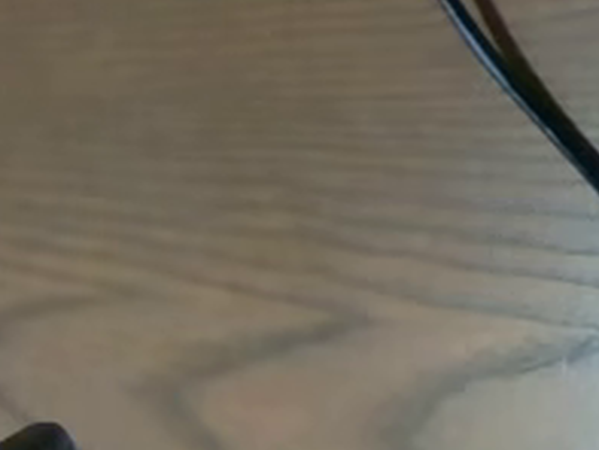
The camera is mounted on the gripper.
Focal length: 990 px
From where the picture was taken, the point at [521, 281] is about 0.252 m away.
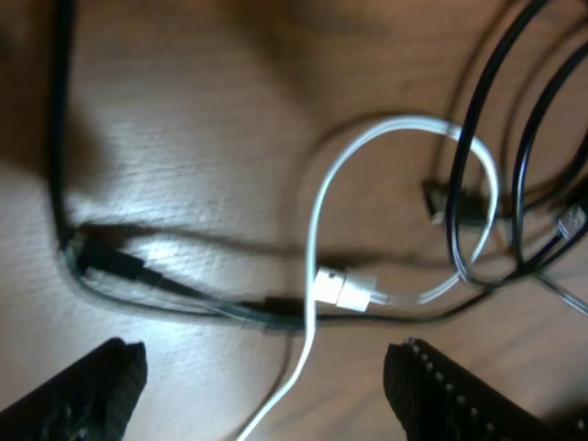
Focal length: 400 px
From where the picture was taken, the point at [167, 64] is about 0.101 m away.
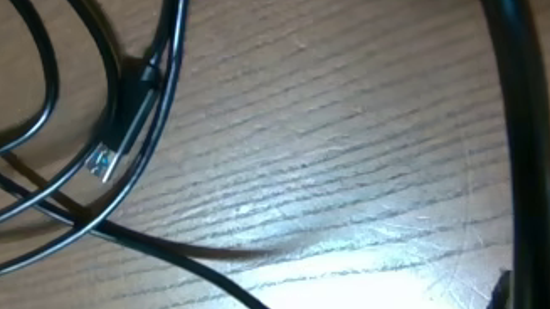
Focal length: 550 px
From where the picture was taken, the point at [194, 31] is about 0.182 m away.
